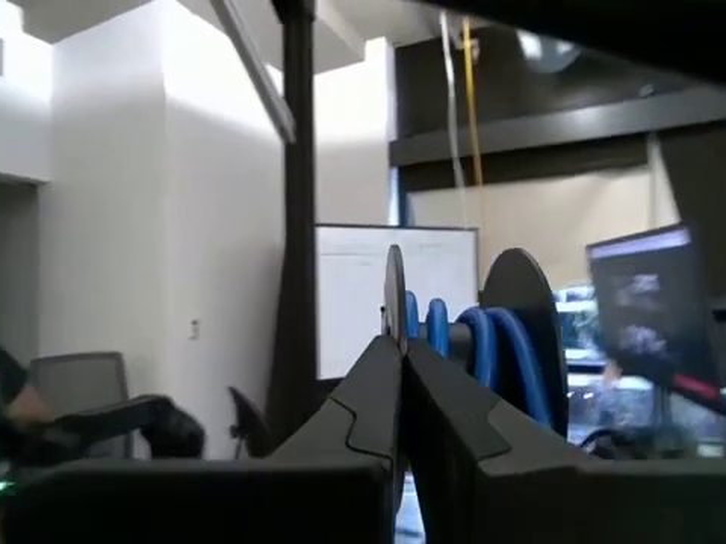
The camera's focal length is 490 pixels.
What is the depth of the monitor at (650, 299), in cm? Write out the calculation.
Physical size ≈ 31.3 cm
Endpoints: (639, 235), (667, 388)
Apparent size = √((667 − 639)² + (388 − 235)²) = 156 px
Depth = focal length × physical size ÷ apparent size = 490 × 31.3 ÷ 156 = 98.3 cm
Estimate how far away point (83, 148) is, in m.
3.046
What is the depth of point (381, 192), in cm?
353.3
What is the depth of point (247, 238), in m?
3.225
